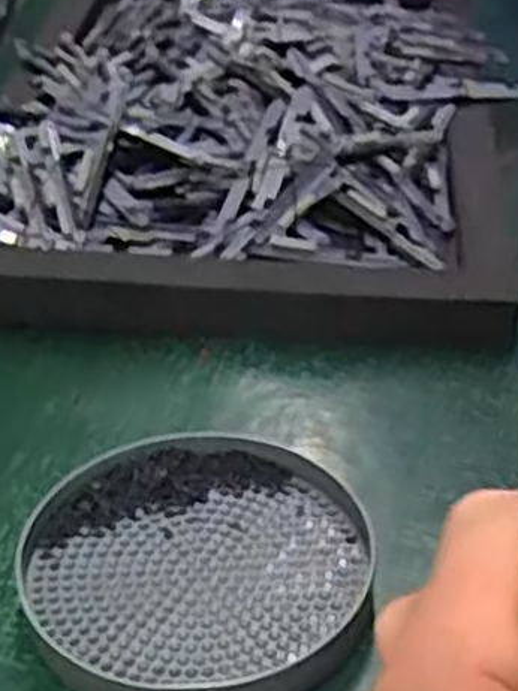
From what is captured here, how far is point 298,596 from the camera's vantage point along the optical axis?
0.335 m

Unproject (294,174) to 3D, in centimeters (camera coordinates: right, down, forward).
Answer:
(1.6, -7.8, 50.9)

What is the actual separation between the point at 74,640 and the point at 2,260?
20.5 cm

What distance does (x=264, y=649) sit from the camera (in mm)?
317

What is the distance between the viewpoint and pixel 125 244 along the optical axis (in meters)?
0.500

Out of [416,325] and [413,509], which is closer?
[413,509]

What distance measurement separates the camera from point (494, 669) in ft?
0.439

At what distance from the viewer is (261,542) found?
35.6 cm

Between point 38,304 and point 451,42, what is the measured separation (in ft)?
1.108

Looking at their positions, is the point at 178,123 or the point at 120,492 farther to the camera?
the point at 178,123

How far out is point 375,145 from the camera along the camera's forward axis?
54.1cm

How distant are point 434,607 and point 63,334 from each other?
351 millimetres

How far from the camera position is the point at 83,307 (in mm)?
470

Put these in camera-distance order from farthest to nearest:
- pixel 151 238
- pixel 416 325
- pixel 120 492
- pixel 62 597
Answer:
1. pixel 151 238
2. pixel 416 325
3. pixel 120 492
4. pixel 62 597

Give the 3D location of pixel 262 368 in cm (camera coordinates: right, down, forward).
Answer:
(0.2, 1.0, 45.3)

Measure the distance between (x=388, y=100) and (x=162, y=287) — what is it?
0.634ft

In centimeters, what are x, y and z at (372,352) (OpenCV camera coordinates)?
(4.8, 0.3, 45.6)

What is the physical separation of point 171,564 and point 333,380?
13.0cm

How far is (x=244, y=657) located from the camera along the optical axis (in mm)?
314

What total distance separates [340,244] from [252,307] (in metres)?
0.066

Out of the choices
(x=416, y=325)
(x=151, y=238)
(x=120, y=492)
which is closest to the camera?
(x=120, y=492)

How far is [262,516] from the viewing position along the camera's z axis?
1.202ft
